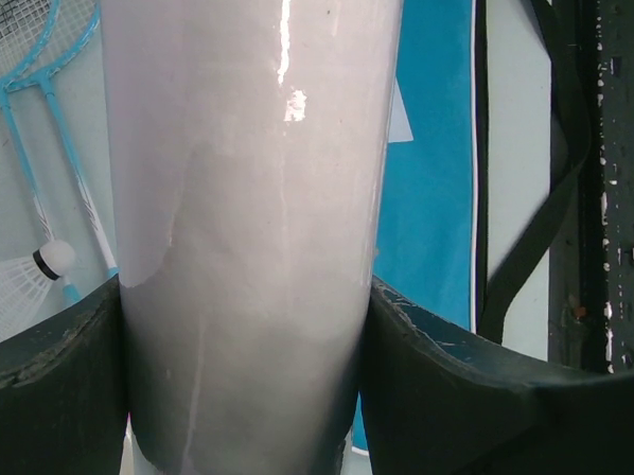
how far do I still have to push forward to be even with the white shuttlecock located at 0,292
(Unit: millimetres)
85 millimetres more.
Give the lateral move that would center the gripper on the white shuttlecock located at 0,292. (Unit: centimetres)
About 17.5 centimetres to the left.
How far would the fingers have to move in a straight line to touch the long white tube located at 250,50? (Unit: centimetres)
8.6 centimetres from the fingertips.
